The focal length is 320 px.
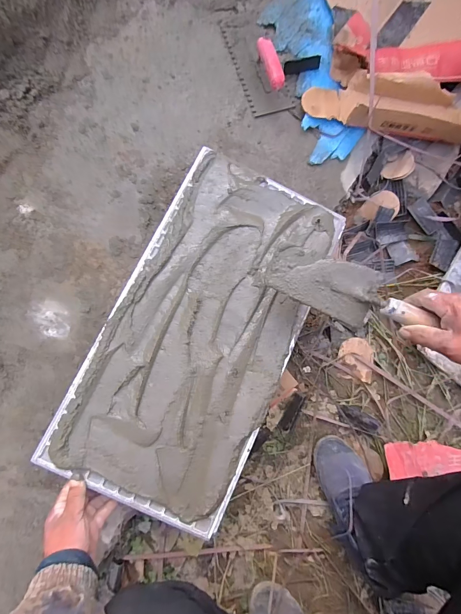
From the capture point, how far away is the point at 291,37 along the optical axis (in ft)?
2.546

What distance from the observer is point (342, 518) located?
0.592 metres

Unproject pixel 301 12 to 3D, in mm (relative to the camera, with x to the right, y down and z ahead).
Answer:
(176, -727, 781)

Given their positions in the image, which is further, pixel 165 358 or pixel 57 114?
pixel 57 114

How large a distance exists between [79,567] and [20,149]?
781 millimetres

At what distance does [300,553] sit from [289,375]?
0.347 metres

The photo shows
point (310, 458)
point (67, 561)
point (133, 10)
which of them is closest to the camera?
point (67, 561)

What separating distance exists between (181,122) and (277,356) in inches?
22.94

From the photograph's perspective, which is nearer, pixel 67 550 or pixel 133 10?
pixel 67 550

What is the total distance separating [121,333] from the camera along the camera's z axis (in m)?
0.511

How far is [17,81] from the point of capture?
71.4cm

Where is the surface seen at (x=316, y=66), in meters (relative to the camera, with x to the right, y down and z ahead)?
(0.209, -0.581, 0.763)

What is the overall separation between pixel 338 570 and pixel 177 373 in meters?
0.524

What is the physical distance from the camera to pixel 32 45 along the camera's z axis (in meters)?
0.714

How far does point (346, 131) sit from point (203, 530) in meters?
0.866

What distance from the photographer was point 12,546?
1.873 ft

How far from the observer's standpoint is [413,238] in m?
0.786

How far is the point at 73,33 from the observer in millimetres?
741

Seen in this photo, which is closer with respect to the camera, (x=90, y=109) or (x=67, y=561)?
(x=67, y=561)

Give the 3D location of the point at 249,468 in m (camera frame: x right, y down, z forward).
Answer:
(0.040, 0.351, 0.684)

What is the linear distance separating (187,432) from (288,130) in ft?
2.306

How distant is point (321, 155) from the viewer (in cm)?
73.7

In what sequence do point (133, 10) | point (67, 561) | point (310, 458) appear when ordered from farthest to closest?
1. point (133, 10)
2. point (310, 458)
3. point (67, 561)
